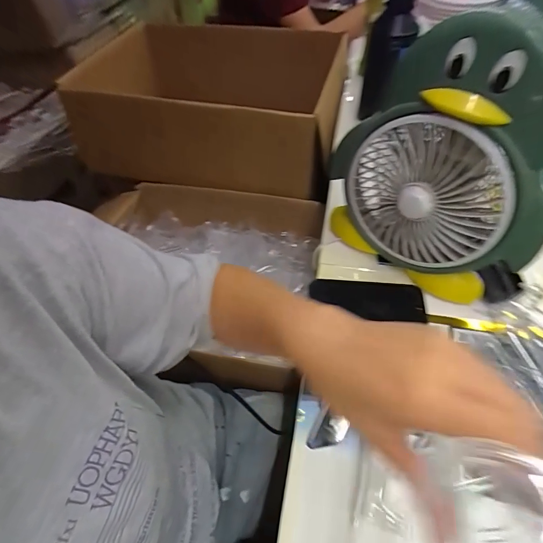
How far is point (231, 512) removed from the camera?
1.518ft

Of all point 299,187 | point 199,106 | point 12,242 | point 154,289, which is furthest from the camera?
point 299,187

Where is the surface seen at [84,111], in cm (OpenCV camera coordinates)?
(-46.3, -39.6, 85.8)

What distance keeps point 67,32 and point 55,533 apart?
169.4 cm

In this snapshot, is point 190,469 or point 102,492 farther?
point 190,469

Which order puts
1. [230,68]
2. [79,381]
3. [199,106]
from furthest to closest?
1. [230,68]
2. [199,106]
3. [79,381]

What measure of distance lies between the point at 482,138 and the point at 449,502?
31.1cm

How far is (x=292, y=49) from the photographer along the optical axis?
95.1 centimetres

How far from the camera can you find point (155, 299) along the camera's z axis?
1.002ft

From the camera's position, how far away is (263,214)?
0.823 meters

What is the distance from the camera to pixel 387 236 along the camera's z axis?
1.738 ft

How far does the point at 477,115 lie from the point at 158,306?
338mm

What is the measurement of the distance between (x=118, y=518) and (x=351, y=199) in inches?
16.35

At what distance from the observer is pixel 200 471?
0.426m

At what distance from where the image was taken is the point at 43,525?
22.4 cm

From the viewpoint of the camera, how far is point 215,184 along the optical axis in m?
0.911

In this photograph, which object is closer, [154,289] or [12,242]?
[12,242]

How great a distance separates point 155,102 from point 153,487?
2.425 feet

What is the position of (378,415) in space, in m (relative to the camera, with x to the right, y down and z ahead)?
(0.057, 0.077, 0.185)

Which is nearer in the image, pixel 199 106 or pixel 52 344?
pixel 52 344

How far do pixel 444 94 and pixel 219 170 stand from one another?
0.621 metres

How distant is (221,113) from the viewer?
717mm

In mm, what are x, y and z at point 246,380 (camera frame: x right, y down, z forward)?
(-42, 182, 579)
